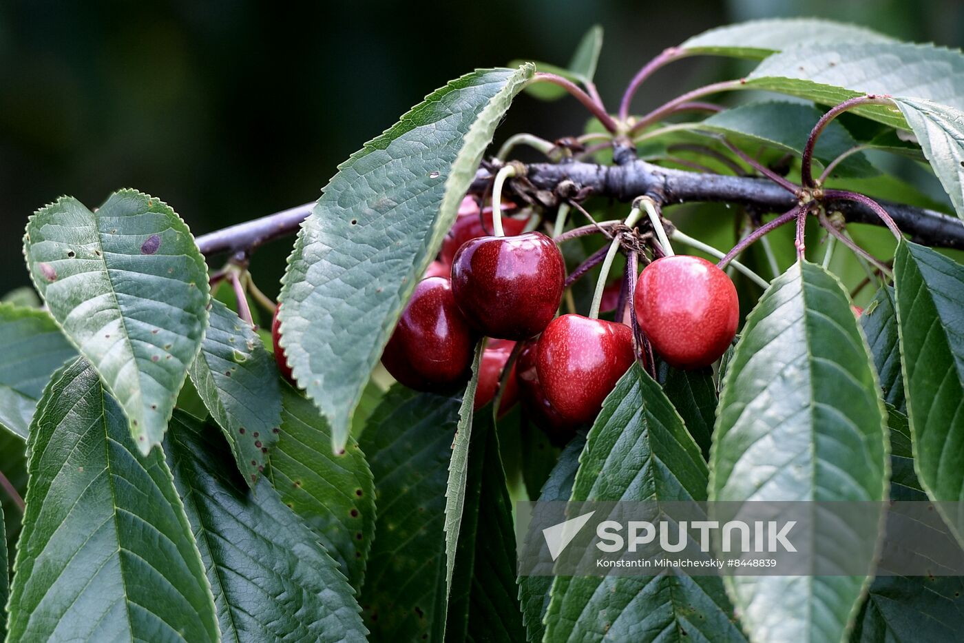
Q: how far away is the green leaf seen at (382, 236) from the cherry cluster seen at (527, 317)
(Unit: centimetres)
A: Going straight from the cherry cluster seen at (527, 317) to the green leaf seen at (382, 236) covers 3 cm.
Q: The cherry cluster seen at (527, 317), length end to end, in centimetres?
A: Physically, the cherry cluster seen at (527, 317) is about 9 cm in length.
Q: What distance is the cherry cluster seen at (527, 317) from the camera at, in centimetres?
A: The cherry cluster seen at (527, 317) has a depth from the camera of 26 cm.
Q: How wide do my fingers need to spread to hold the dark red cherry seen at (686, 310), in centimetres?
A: The span of the dark red cherry seen at (686, 310) from edge to edge is 2 cm.
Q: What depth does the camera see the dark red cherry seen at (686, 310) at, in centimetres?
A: From the lens, the dark red cherry seen at (686, 310) is about 24 cm away.
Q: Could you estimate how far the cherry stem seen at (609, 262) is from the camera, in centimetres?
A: Looking through the camera, the cherry stem seen at (609, 262) is about 26 cm away.
